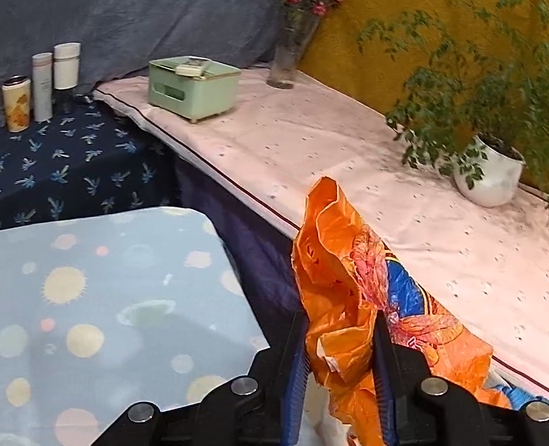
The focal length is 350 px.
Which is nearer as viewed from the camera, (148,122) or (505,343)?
(505,343)

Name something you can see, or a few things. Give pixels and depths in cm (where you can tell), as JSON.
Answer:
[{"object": "orange wrapper", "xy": [354, 281]}, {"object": "spotted cloth", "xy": [55, 315], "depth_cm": 34.7}]

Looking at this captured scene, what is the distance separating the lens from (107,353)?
32.8cm

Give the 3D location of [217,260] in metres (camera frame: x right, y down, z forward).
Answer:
(-0.079, 0.051, 0.477)

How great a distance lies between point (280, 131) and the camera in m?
0.792

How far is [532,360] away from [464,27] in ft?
2.787

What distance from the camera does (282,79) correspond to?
43.55 inches

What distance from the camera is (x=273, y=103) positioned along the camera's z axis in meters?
0.953

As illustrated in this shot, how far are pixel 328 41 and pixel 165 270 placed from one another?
1.004 meters

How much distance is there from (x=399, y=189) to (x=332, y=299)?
0.604m

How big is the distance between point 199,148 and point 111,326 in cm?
38.7

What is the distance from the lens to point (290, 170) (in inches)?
25.34

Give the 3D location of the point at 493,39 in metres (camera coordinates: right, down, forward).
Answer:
(0.553, -0.501, 0.688)

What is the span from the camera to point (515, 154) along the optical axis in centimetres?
65.3

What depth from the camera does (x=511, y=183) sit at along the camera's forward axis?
624 millimetres

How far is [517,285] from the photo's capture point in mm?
472

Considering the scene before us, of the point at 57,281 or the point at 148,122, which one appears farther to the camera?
the point at 148,122

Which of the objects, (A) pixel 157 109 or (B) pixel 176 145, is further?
(A) pixel 157 109
